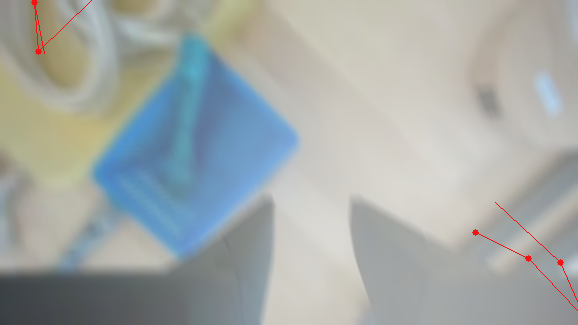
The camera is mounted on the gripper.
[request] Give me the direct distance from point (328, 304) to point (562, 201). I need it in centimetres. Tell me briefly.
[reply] The distance is about 25.7 centimeters.
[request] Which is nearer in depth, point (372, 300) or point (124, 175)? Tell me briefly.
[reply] Point (372, 300), I think.
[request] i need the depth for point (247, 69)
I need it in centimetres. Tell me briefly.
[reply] I'd say 29.2 centimeters.
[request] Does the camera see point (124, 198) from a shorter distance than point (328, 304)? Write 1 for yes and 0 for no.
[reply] 1
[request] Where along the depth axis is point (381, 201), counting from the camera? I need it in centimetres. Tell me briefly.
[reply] It's about 30.5 centimeters away.
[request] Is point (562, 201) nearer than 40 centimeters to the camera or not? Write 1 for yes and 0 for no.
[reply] 1
